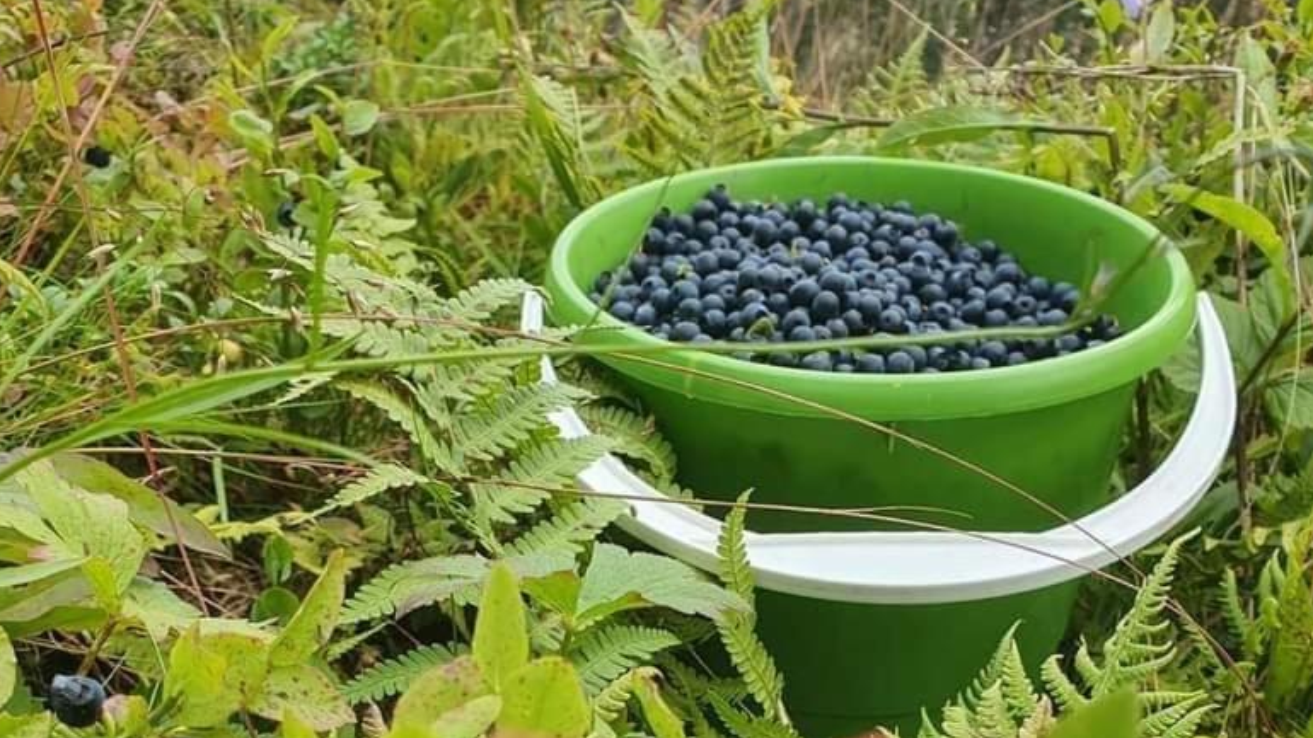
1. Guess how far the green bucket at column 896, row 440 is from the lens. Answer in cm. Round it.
~83 centimetres.
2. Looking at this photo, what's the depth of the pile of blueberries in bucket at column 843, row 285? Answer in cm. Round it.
~94 centimetres.
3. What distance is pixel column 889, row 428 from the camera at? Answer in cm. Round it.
~82 centimetres.
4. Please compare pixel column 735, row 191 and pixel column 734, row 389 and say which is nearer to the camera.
Pixel column 734, row 389.
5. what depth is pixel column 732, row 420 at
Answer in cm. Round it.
~84 centimetres.
